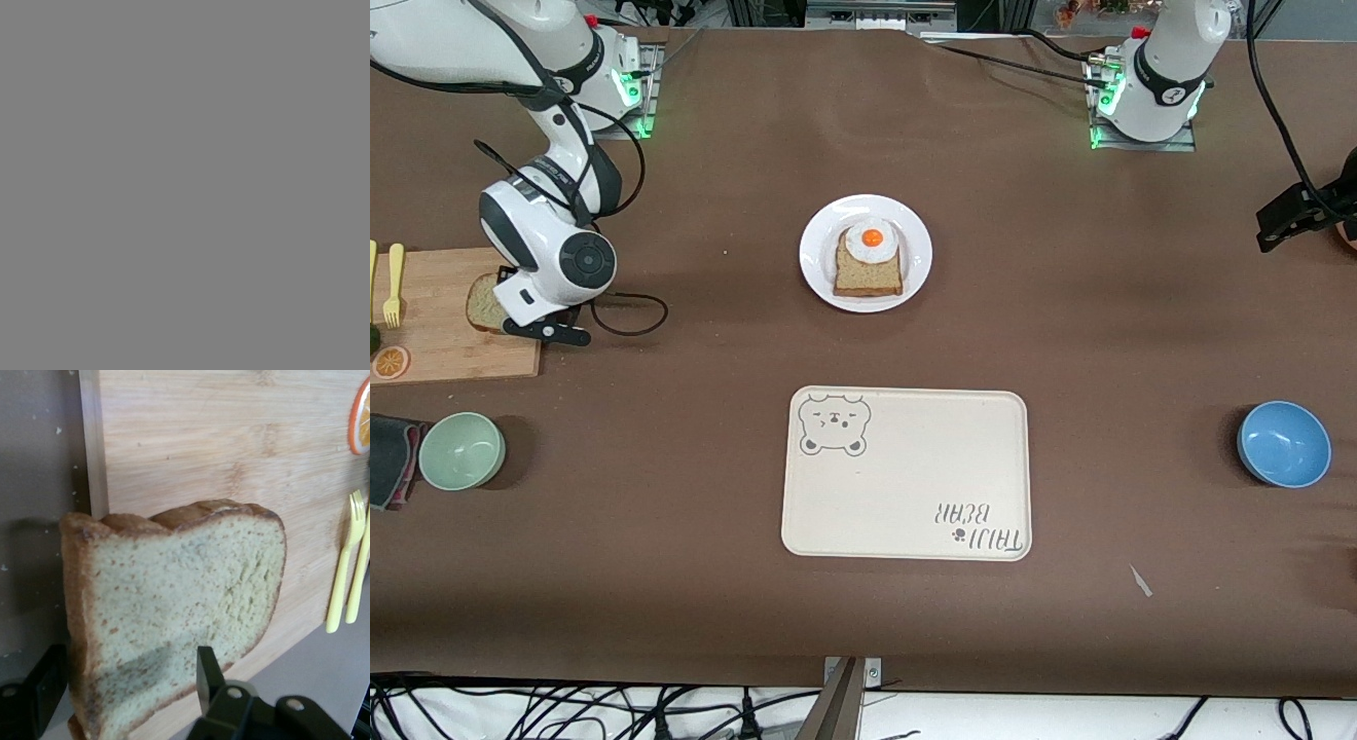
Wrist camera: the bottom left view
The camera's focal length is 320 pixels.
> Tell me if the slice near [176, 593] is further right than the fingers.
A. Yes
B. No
A. Yes
